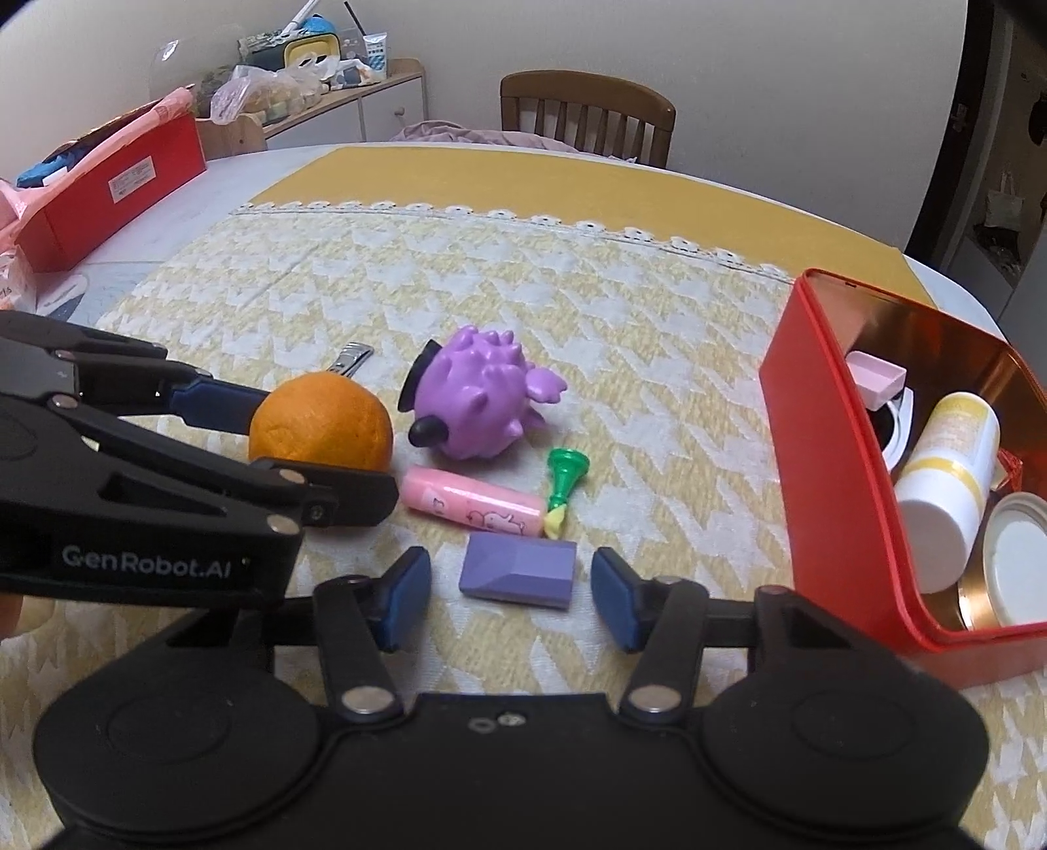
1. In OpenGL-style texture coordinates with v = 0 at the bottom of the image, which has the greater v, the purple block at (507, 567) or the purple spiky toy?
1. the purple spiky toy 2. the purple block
1. the purple spiky toy
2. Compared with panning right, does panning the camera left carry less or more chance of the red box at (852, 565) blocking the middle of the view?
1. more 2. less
2. less
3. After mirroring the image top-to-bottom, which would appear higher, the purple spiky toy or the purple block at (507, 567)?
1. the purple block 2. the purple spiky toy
1. the purple block
